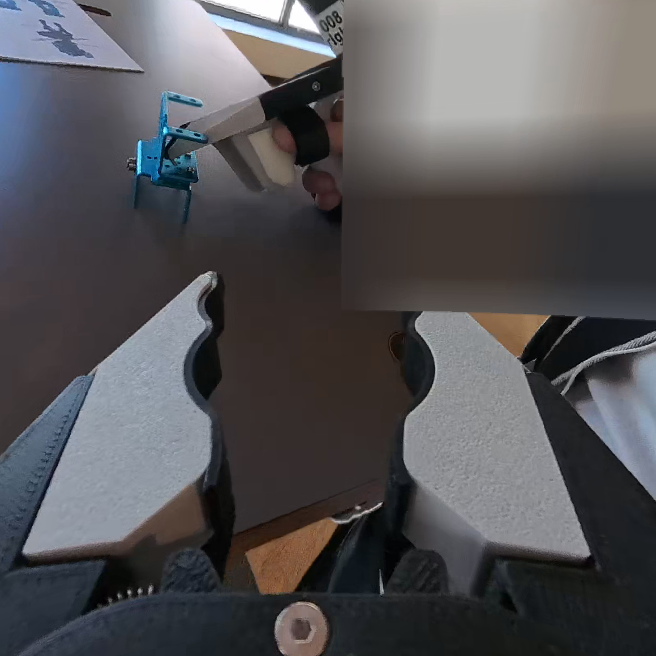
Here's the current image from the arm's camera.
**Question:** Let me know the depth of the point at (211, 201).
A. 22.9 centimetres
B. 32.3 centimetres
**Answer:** B.

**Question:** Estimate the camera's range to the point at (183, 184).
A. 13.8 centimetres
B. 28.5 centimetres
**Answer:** B.

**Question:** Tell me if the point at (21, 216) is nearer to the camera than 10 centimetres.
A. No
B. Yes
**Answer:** A.

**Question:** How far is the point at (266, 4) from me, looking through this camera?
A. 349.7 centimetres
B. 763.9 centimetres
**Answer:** A.

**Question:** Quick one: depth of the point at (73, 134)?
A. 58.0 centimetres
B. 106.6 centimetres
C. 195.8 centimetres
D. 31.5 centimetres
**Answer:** D.

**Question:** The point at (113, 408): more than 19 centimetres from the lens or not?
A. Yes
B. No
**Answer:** B.

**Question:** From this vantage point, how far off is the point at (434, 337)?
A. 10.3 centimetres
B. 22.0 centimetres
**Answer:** A.

